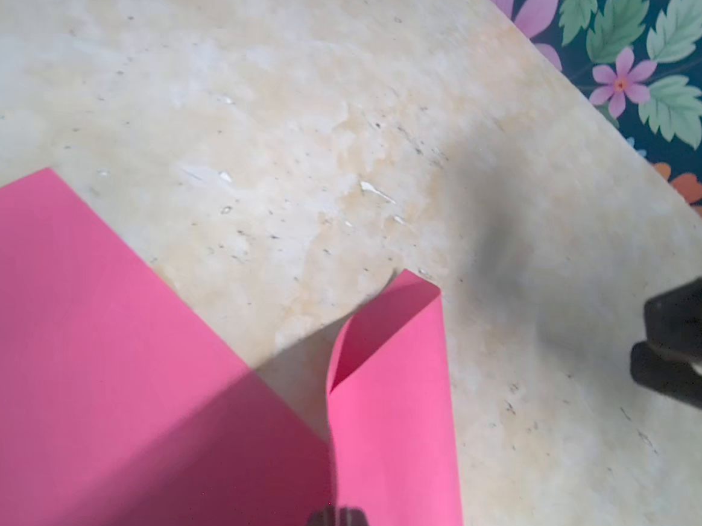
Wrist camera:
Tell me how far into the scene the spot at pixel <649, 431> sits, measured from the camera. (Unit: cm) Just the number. 21.0
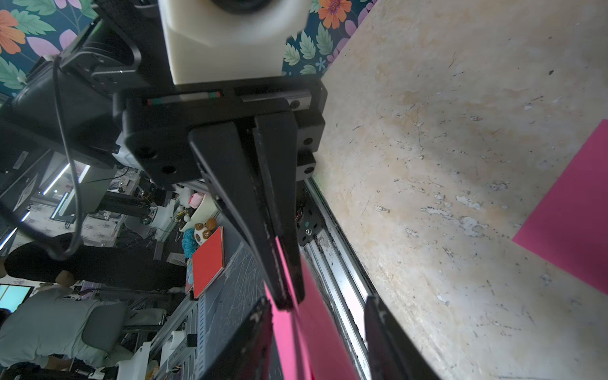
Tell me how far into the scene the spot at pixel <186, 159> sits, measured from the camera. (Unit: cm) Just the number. 11.8
